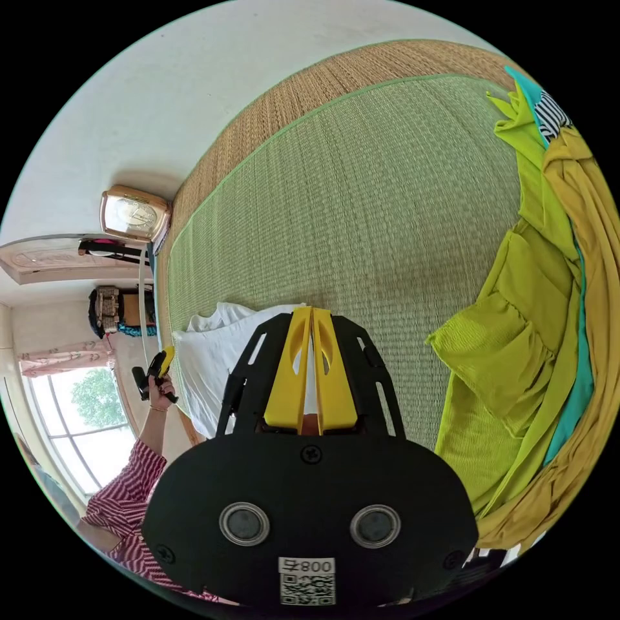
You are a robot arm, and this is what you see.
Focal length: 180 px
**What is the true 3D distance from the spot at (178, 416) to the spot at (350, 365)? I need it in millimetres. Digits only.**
3986

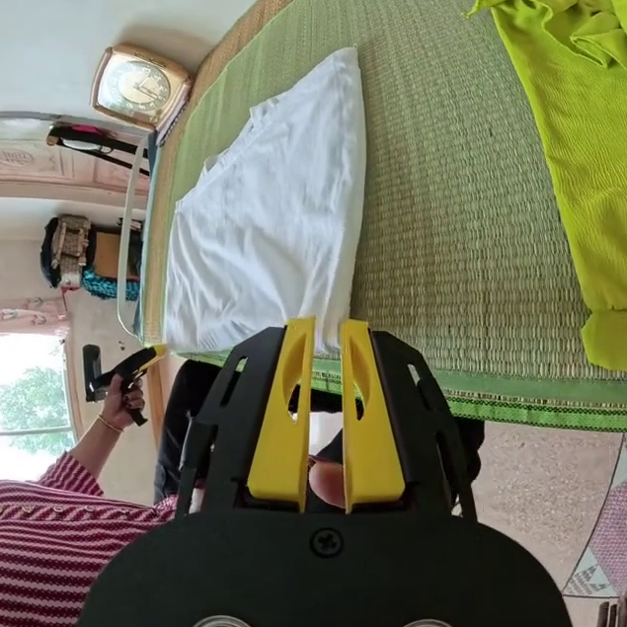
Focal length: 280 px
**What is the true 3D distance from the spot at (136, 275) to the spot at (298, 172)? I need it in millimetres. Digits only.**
2647

